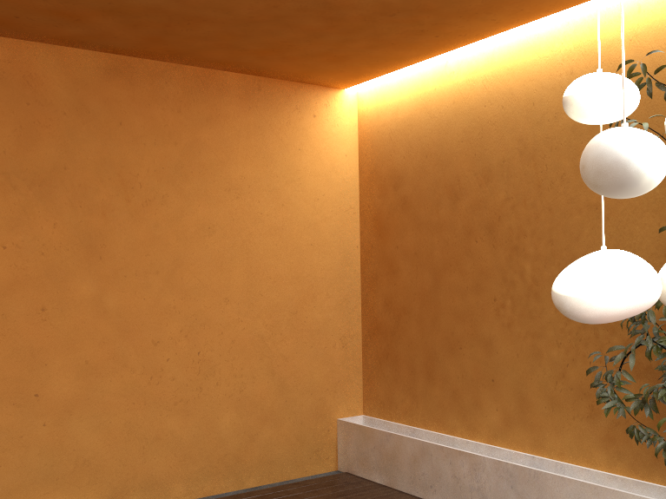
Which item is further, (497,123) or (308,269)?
(308,269)

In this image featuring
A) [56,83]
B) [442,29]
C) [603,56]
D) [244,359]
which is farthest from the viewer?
[244,359]

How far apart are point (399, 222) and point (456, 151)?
30.6 inches

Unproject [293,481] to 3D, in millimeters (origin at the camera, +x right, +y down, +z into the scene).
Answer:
(-295, 1722, 5716)

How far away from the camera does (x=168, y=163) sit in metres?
5.33

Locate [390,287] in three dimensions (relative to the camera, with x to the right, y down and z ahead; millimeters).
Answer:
(438, 291, 5847)

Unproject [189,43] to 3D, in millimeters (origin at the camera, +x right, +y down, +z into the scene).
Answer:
(-899, -1295, 4930)

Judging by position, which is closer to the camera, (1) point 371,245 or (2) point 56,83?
(2) point 56,83

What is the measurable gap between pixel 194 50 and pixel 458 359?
2695 mm

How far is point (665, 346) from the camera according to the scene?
11.8 feet

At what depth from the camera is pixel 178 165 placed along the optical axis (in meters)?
5.37

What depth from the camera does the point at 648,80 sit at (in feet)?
11.9

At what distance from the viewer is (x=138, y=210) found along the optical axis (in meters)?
5.20

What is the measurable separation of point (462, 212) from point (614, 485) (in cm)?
199

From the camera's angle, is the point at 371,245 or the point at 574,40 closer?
the point at 574,40

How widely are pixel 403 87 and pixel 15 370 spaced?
326 cm

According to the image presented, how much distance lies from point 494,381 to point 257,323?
1782 mm

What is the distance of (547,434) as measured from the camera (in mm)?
4547

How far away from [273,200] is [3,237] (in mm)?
1872

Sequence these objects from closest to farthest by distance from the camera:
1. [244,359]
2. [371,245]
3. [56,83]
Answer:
[56,83] → [244,359] → [371,245]

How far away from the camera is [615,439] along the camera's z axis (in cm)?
414

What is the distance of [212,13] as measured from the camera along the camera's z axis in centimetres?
437

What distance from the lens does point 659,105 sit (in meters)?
3.93
